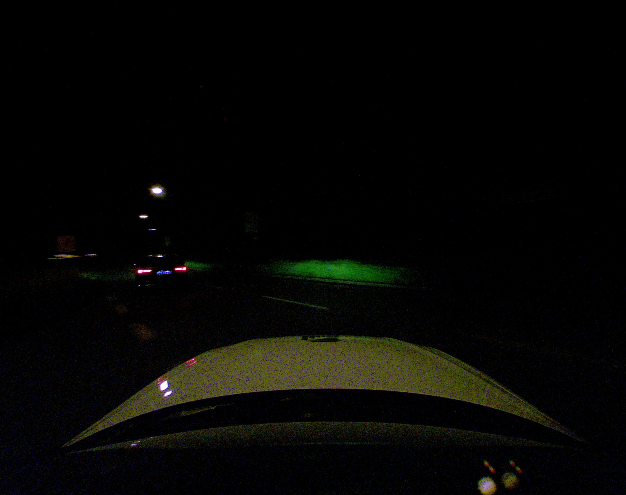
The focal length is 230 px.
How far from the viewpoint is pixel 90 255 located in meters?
74.0

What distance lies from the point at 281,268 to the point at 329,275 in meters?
3.86

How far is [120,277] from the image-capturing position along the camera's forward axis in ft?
57.7

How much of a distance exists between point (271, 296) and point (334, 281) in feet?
11.8

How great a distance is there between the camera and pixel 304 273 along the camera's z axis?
483 inches

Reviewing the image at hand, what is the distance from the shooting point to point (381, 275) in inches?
362

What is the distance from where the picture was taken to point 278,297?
7.71 m

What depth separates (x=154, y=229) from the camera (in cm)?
5992

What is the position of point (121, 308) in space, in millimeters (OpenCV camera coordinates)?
(-5787, 1817, 6935)

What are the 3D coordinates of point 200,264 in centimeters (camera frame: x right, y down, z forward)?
(-1197, 187, 2399)

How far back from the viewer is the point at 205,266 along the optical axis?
22.0 metres

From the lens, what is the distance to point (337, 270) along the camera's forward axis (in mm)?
10643

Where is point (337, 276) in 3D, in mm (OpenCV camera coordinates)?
(929, 1376, 10726)

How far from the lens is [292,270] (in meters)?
12.9
